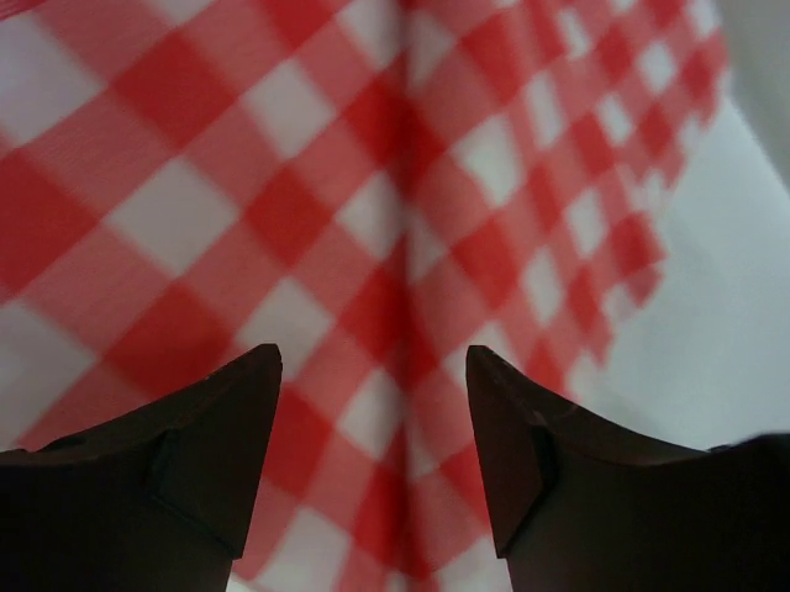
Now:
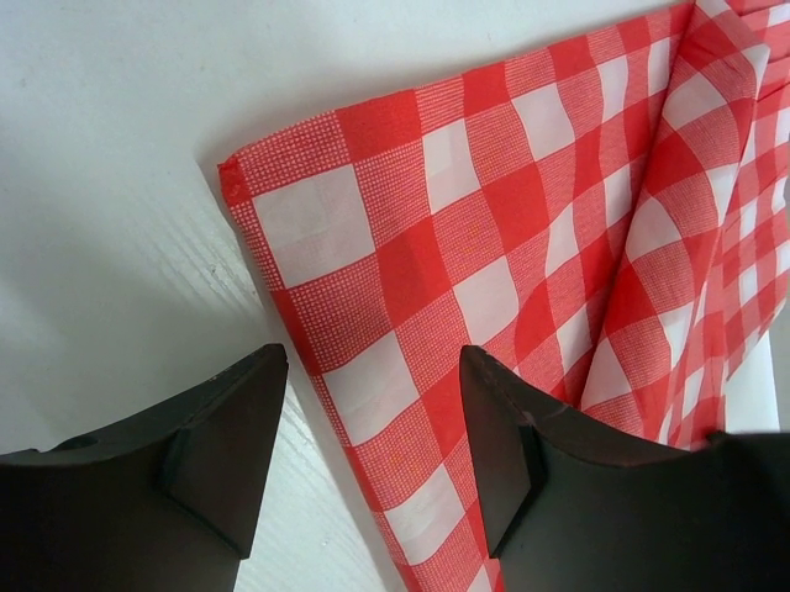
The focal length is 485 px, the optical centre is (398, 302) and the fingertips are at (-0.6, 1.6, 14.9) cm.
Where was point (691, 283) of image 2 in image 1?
[480, 93]
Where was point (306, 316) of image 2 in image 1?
out of view
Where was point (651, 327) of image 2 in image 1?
[445, 167]
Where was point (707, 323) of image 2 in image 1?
[582, 133]
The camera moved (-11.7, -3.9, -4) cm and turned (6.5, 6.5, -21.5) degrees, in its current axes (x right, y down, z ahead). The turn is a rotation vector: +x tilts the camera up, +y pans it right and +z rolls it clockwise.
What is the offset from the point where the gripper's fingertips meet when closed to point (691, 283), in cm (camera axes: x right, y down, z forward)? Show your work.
Match in image 1: (480, 93)
Lens distortion: small
Corrected for the turn = (480, 93) rotated by (-6.5, -6.5, 21.5) degrees = (480, 189)
Disparity in x = 480 − 691 = -211 px
Pixels from centre = 480 − 398 = 82 px
Depth = (focal length × move right − pixels from centre × move ahead) ÷ disparity = (485 × (-11.7) − 82 × (-4)) ÷ (-211) = (-5674.5 − (-328)) ÷ (-211) = -5346.5 ÷ (-211) = 25.3 cm
Right of the camera ≈ 15.5 cm
Down from the camera ≈ -1.1 cm
From the fingertips = (right, down, depth) − fingertips = (15.5, -1.1, 25.3) − (-0.6, 1.6, 14.9) = (16.1, -2.7, 10.4) cm
Would closing now pinch that exact spot? no
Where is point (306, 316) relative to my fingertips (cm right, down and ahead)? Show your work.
Match in image 1: out of view, so can't triangulate
Estimated depth ≈ 14.7 cm
Right of the camera = (x − centre x) × depth ÷ focal length = (306 − 398) × 14.7 ÷ 485 = -2.8 cm
Down from the camera = (y − centre y) × depth ÷ focal length = (316 − 302) × 14.7 ÷ 485 = 0.4 cm
From the fingertips = (right, down, depth) − fingertips = (-2.8, 0.4, 14.7) − (-0.6, 1.6, 14.9) = (-2.2, -1.2, -0.2) cm
Would closing now pinch that exact spot? maybe
